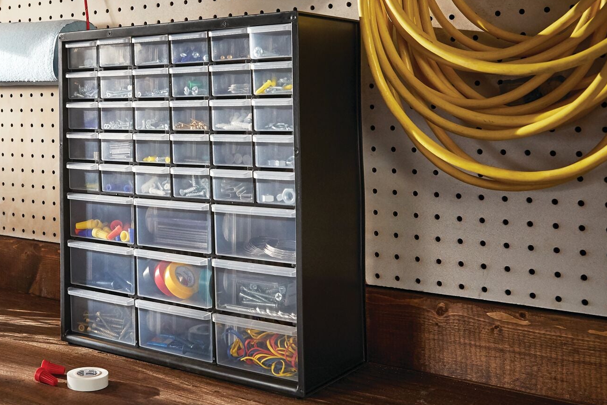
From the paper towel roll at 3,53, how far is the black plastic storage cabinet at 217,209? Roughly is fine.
2 feet
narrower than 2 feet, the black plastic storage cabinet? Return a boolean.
true
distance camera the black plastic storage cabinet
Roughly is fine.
5 feet
